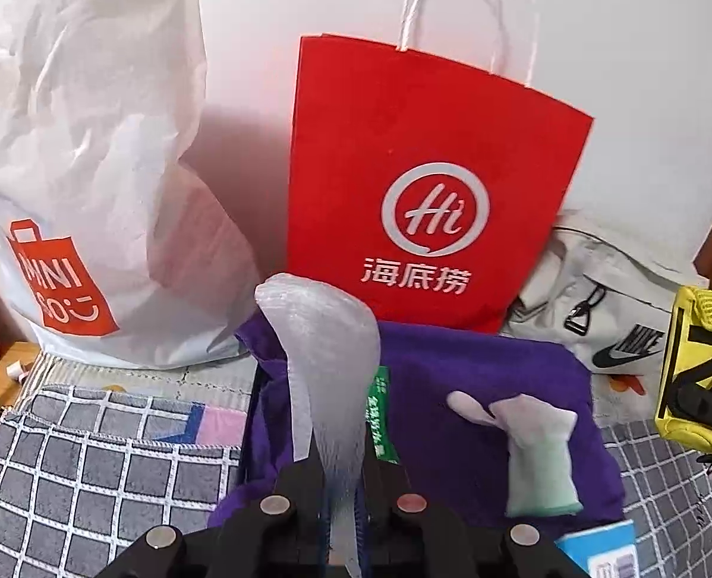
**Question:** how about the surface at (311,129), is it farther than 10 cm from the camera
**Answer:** Yes

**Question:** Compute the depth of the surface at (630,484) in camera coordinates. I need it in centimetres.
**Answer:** 27.6 cm

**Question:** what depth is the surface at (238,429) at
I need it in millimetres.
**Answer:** 275 mm

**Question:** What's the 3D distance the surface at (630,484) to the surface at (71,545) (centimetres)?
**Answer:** 54.3 cm

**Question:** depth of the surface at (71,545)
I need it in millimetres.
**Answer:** 159 mm

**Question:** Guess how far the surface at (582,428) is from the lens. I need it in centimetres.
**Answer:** 30.5 cm

